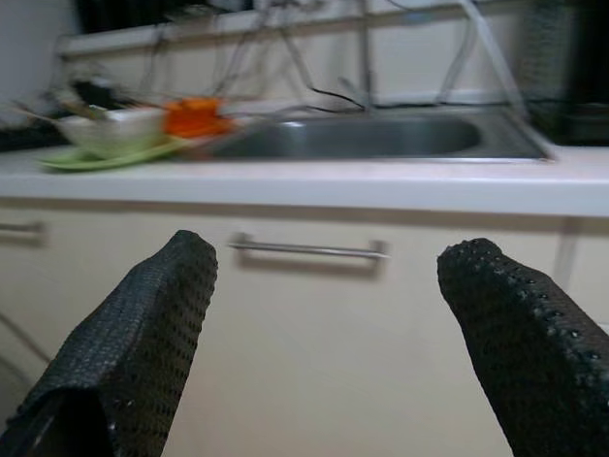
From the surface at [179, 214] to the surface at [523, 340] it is 0.507 meters.
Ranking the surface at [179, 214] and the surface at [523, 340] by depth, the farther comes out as the surface at [179, 214].
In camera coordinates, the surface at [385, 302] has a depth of 0.492 meters.
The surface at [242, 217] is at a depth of 0.499 meters.
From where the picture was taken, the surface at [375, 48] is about 0.850 meters away.
